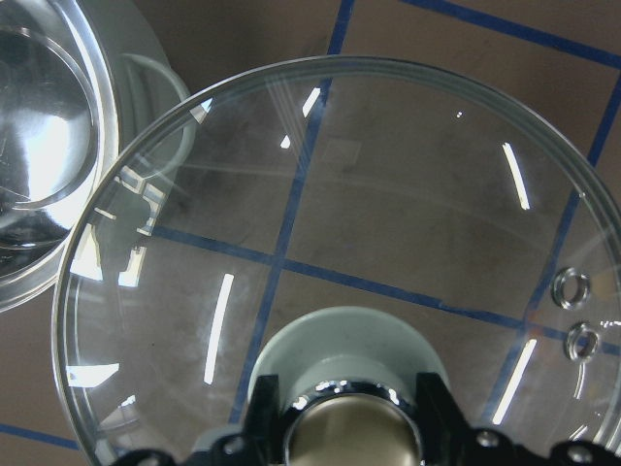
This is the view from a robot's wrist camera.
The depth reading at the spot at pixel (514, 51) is 0.360 m.
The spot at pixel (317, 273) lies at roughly 0.371 m from the camera.
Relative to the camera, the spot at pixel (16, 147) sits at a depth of 0.339 m.
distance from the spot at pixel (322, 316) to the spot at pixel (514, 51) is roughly 0.313 m
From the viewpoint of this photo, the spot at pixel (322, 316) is 0.153 m away.
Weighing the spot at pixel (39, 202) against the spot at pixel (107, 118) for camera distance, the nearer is the spot at pixel (107, 118).
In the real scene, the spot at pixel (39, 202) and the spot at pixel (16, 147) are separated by 0.044 m, point to point.
